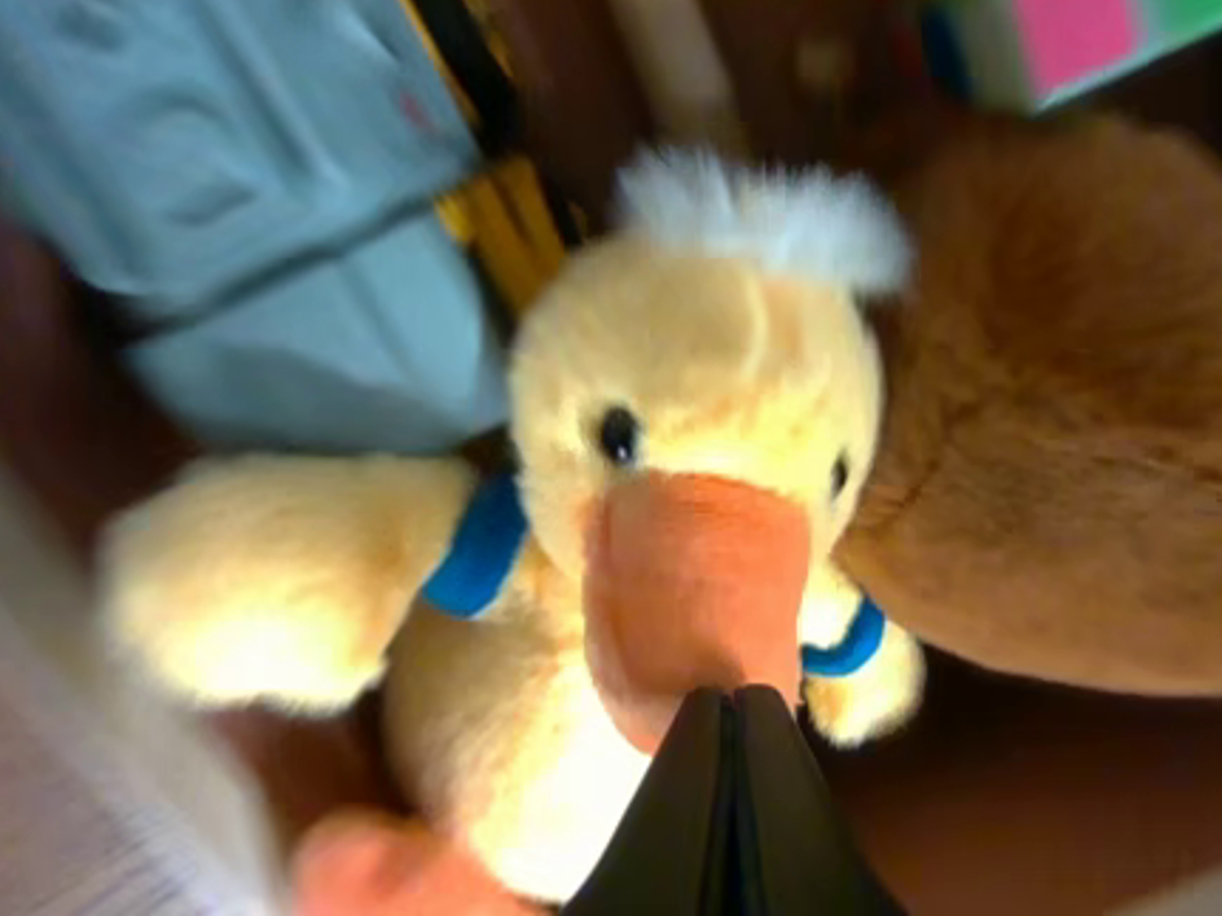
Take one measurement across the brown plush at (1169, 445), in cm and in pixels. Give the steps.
True span ≈ 7.2 cm
Edge pixels: (1142, 693), (1203, 152)
Span in pixels = √((1203 - 1142)² + (693 - 152)²) = 544 px
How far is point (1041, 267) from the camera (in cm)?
11.2
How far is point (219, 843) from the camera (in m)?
0.109
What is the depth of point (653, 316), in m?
0.108
